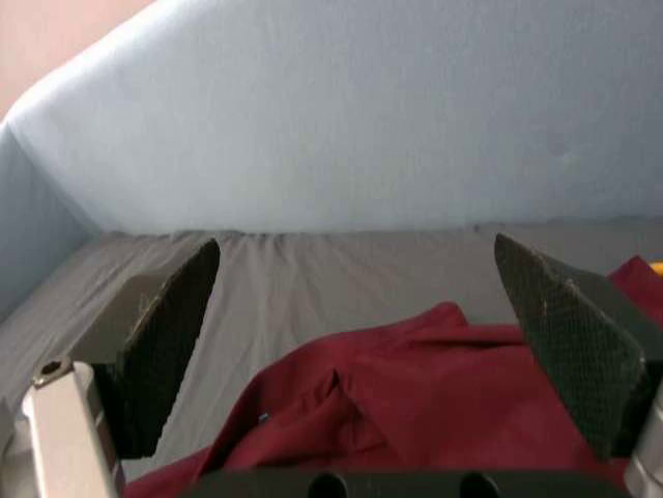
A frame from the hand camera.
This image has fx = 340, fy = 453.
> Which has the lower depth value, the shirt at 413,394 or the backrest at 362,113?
the shirt
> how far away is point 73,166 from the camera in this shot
102.0 cm
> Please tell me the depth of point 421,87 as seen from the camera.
45.2 cm
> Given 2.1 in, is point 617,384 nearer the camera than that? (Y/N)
N
